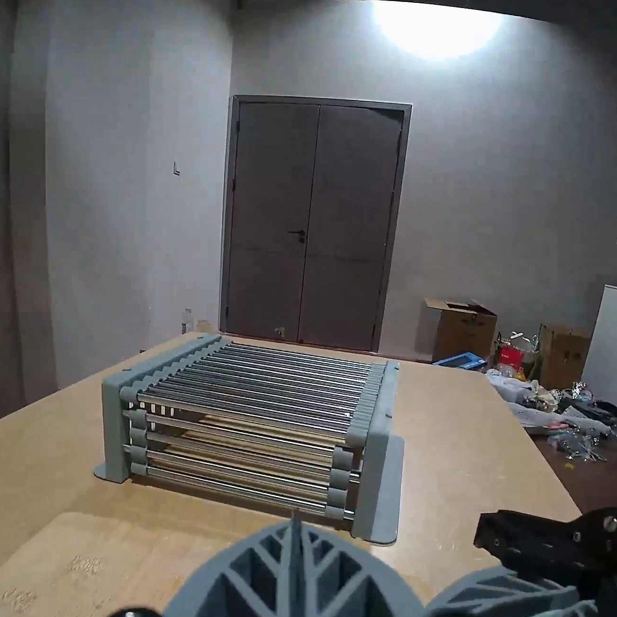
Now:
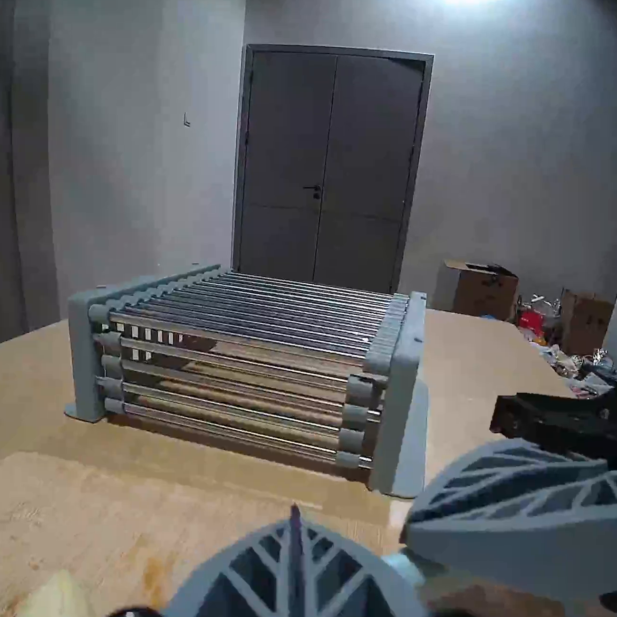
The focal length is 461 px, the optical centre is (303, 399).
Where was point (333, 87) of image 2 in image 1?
[316, 136]
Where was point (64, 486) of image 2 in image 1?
[109, 540]
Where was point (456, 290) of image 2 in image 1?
[437, 329]
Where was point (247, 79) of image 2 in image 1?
[234, 129]
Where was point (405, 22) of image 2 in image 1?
[385, 73]
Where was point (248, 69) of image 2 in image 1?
[234, 118]
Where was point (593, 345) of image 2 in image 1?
[572, 378]
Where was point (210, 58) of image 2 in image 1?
[198, 109]
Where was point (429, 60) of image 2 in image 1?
[408, 109]
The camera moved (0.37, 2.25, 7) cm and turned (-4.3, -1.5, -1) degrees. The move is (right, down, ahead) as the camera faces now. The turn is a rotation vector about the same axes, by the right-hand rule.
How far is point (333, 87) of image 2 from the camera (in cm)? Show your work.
In image 1: (316, 136)
Lens distortion: too large to triangulate
Estimated depth ≈ 368.6 cm
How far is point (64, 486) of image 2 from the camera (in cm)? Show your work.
In image 1: (109, 540)
Lens distortion: too large to triangulate
Estimated depth ≈ 23.0 cm
